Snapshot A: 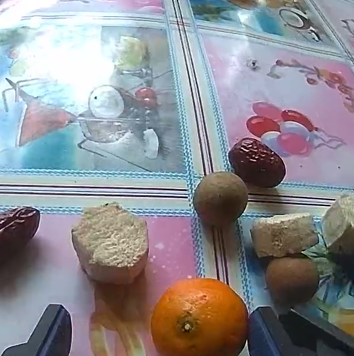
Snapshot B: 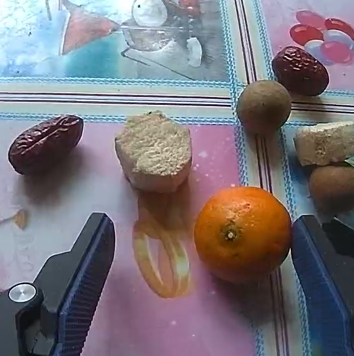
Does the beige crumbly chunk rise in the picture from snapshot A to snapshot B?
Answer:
yes
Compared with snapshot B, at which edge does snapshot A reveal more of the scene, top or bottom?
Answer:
top
